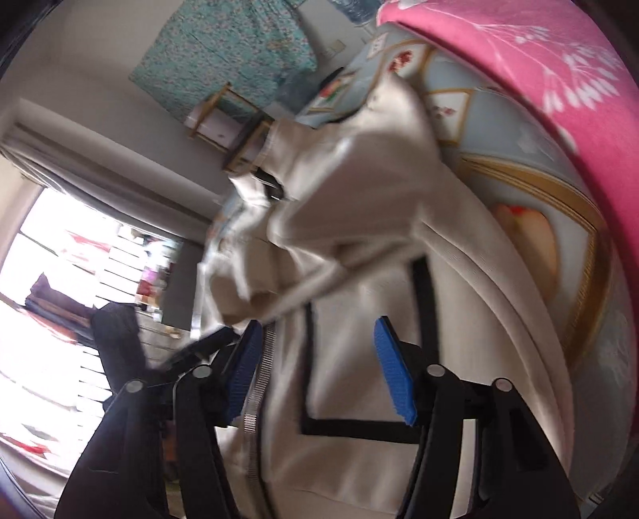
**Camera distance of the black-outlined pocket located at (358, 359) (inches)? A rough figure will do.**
7

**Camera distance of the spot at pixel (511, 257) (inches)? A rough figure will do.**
4

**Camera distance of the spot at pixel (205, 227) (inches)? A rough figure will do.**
66

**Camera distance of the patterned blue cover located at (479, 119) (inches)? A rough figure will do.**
5

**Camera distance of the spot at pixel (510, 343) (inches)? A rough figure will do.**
4

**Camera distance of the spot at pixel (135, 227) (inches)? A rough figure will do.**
52

